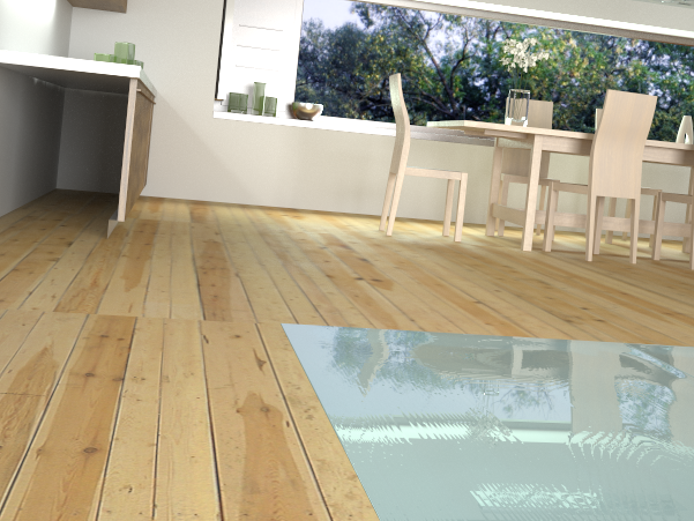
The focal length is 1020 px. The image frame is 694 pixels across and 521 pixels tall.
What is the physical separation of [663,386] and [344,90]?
19.9 ft

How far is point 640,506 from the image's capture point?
171 centimetres

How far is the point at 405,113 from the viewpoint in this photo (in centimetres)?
634

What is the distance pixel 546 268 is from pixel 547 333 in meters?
2.05

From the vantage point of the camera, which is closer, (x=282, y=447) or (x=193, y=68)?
(x=282, y=447)

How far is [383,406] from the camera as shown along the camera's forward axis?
223cm

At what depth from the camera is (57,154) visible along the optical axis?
758 cm

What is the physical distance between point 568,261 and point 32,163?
3279 mm

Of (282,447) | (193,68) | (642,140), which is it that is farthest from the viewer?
(193,68)

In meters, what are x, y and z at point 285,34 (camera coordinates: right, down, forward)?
(-0.50, -1.83, 8.22)

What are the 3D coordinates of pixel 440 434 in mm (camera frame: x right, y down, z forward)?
(185, 342, 2041)

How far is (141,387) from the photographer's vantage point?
7.27 feet

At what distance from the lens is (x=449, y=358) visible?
2786mm

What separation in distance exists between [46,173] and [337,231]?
215 cm

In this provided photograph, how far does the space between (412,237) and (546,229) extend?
0.84m

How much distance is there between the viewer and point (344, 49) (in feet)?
27.5

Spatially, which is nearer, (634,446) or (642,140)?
(634,446)

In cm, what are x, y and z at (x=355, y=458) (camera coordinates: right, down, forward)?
(2, 35, 185)

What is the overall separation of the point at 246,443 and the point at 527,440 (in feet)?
1.84

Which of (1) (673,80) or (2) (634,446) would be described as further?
(1) (673,80)

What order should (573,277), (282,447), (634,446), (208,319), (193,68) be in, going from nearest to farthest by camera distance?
(282,447), (634,446), (208,319), (573,277), (193,68)

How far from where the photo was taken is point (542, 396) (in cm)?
244

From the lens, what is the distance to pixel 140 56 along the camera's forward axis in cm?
772
